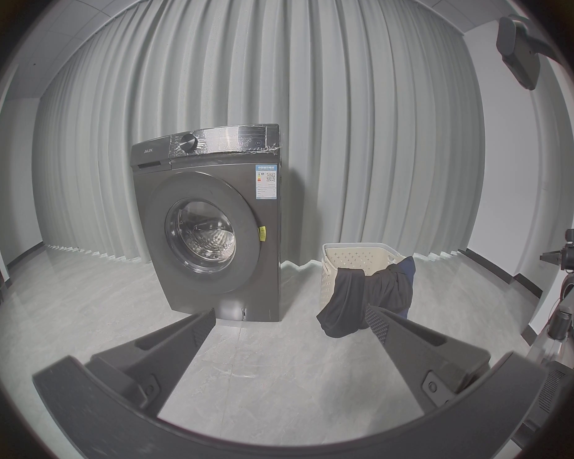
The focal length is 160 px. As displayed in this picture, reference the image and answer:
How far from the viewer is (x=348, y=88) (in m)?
0.809

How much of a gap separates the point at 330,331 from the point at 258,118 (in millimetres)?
1233

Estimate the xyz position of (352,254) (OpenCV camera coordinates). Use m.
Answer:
(0.345, 0.131, 0.814)

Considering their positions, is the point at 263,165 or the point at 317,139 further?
the point at 317,139

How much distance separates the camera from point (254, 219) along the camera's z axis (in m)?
0.504

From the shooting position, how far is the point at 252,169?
1.574ft

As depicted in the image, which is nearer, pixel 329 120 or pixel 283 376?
pixel 283 376

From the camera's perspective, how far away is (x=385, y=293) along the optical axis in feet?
1.817

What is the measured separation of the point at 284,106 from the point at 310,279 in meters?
1.157

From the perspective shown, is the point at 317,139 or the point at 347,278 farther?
the point at 317,139

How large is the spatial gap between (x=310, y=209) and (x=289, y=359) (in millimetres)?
879

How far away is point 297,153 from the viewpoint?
3.198 feet

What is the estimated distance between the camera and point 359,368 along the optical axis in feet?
1.583

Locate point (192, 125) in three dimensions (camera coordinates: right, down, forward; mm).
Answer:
(-626, -686, 855)

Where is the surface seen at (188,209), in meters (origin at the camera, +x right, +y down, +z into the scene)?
(-0.393, -0.080, 0.577)

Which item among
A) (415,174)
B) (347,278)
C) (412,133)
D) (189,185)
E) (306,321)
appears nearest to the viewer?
(189,185)

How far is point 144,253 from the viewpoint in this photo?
1098 millimetres

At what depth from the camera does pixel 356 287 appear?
0.546m

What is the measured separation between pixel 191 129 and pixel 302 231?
3.364ft

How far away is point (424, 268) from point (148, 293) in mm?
2146

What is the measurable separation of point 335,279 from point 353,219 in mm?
693

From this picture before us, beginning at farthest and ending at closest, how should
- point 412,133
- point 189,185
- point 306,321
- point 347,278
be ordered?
point 412,133 → point 306,321 → point 347,278 → point 189,185

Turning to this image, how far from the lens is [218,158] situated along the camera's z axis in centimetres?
46.1
